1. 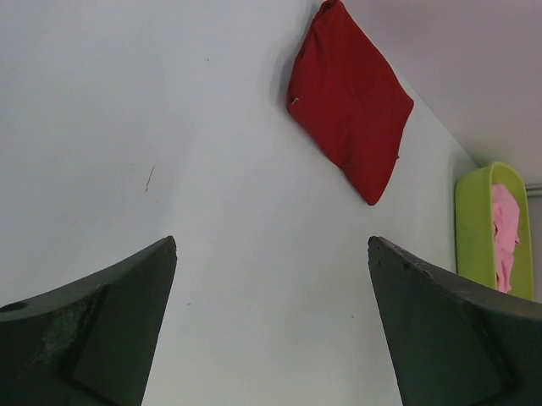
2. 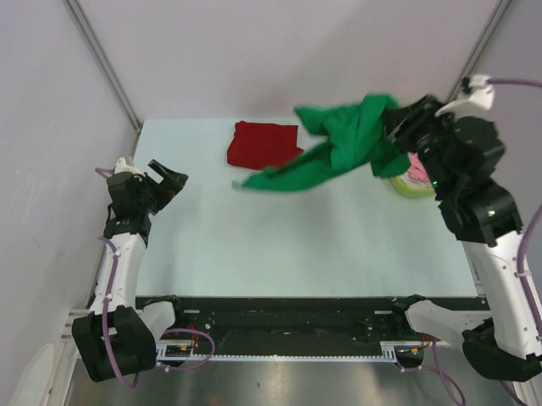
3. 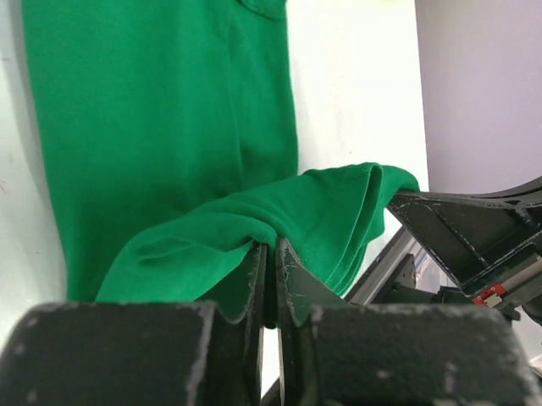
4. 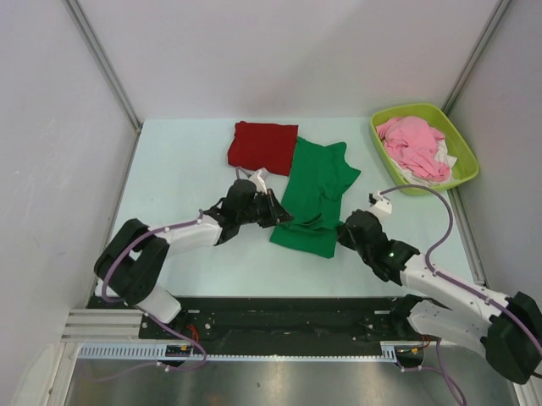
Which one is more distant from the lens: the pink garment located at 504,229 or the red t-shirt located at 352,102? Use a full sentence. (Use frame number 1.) Given the pink garment located at 504,229 and the red t-shirt located at 352,102, the farther one from the lens is the pink garment.
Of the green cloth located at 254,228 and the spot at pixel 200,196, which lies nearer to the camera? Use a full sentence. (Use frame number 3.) Of the green cloth located at 254,228 and the spot at pixel 200,196, the camera is closer to the green cloth located at 254,228.
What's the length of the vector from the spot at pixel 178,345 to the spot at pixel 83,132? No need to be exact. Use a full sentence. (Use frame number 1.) distance from the spot at pixel 178,345 to the spot at pixel 83,132 is roughly 20 centimetres
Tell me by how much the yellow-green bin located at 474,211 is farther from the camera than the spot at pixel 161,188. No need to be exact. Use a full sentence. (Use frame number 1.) The depth gap between the spot at pixel 161,188 and the farther yellow-green bin located at 474,211 is 38 centimetres.
